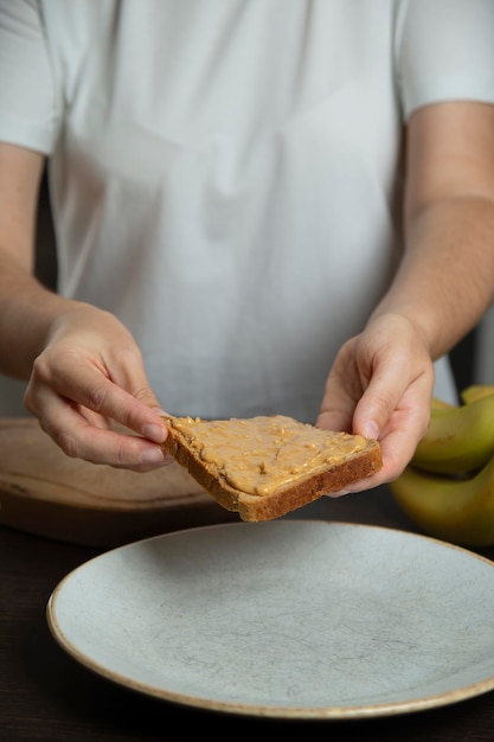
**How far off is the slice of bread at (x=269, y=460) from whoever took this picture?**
0.89 meters

